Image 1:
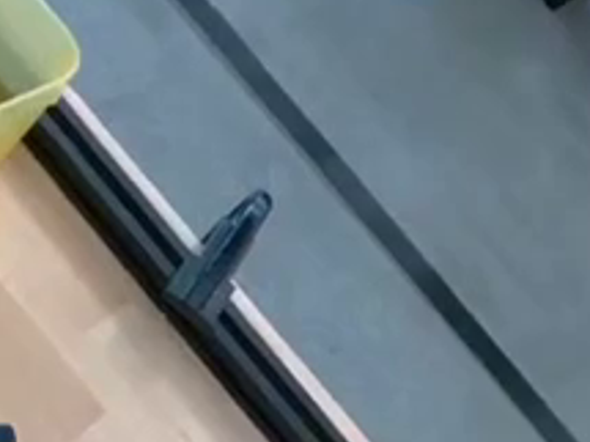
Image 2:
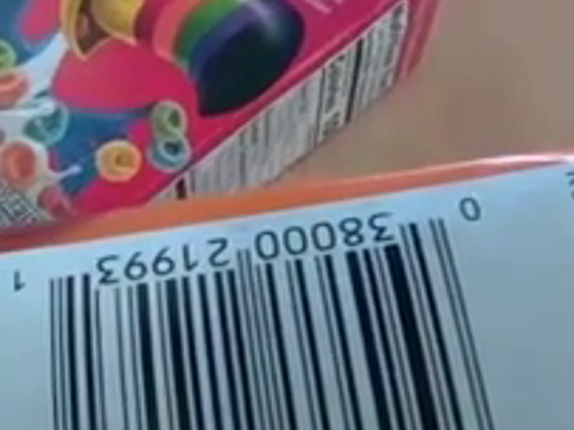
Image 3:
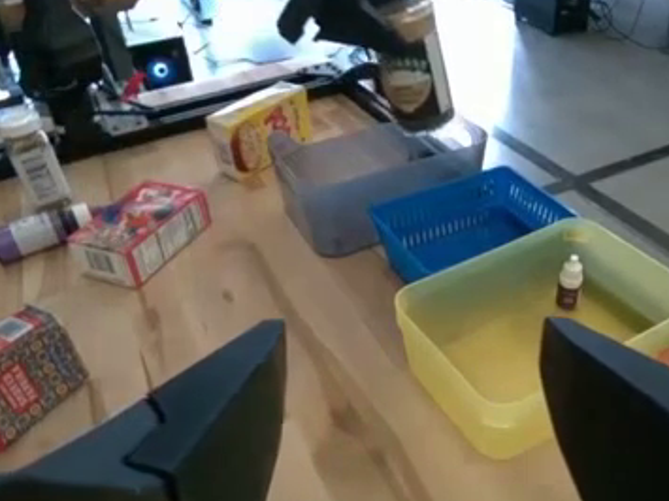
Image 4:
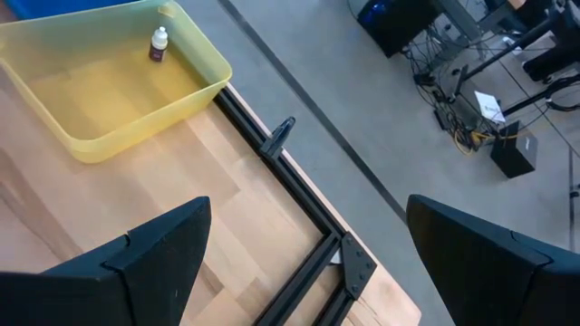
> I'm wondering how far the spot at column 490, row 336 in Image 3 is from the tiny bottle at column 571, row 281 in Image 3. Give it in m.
Around 0.08 meters
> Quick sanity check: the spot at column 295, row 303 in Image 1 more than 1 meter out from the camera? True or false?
True
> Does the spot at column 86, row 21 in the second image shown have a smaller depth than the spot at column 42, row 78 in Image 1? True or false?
True
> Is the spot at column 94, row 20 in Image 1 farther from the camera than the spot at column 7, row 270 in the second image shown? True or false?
True
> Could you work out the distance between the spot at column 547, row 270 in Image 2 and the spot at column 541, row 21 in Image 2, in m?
Around 0.18 meters
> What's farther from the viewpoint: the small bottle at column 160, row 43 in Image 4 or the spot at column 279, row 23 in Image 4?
The spot at column 279, row 23 in Image 4
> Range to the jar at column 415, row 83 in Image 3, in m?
Around 0.53 meters
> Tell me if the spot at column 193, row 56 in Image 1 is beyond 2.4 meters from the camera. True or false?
False
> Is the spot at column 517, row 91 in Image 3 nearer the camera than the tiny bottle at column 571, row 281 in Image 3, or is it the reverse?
The tiny bottle at column 571, row 281 in Image 3
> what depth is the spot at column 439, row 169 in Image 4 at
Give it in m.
Around 2.08 meters
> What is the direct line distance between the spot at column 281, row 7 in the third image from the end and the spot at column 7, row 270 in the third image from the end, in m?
Around 0.13 meters
